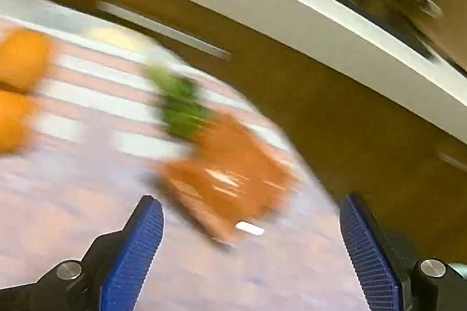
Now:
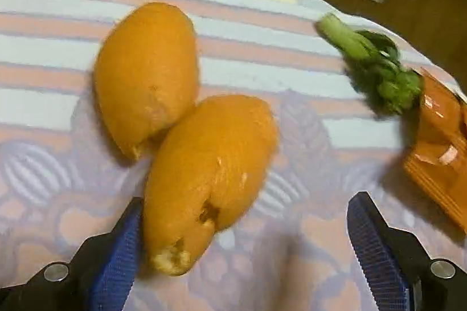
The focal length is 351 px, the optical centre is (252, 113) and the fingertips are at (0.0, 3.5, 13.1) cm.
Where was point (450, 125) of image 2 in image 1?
[219, 149]
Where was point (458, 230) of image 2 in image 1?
[207, 231]
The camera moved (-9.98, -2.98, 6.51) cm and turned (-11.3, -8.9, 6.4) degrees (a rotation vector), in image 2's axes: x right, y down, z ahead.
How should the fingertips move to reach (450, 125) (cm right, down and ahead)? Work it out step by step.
Same point in image 1: (219, 149)
Lens distortion: too large to triangulate
Depth by eye ≈ 17.3 cm
Right of the camera ≈ 11.0 cm
Down from the camera ≈ 0.7 cm
From the fingertips = (right, down, depth) - fingertips = (11.0, 0.7, 17.3) - (0.0, 3.5, 13.1) = (11.0, -2.8, 4.2) cm
If I closed now, would that point be between the fingertips? no
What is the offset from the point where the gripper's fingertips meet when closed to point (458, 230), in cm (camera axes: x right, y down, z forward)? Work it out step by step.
Same point in image 1: (207, 231)
Lens distortion: too large to triangulate
Depth by eye ≈ 17.1 cm
Right of the camera ≈ 12.0 cm
Down from the camera ≈ 6.9 cm
From the fingertips = (right, down, depth) - fingertips = (12.0, 6.9, 17.1) - (0.0, 3.5, 13.1) = (12.0, 3.4, 4.0) cm
If I closed now, would that point be between the fingertips? no
